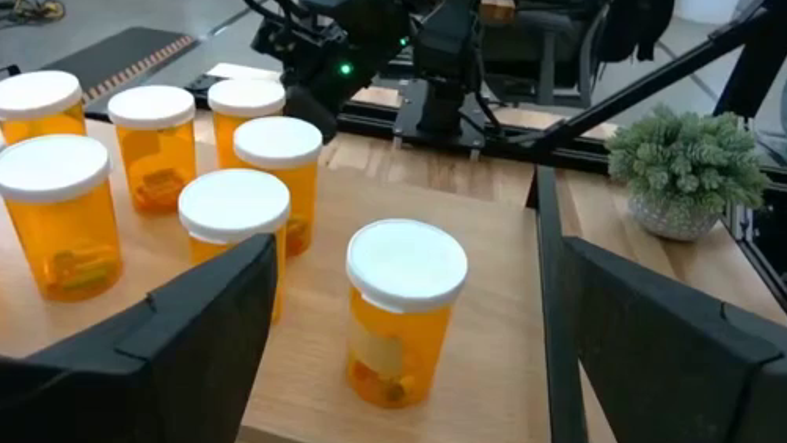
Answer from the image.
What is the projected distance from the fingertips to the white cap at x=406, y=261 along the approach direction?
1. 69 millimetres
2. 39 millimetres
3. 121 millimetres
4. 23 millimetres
1
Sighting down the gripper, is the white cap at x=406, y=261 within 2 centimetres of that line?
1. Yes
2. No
2
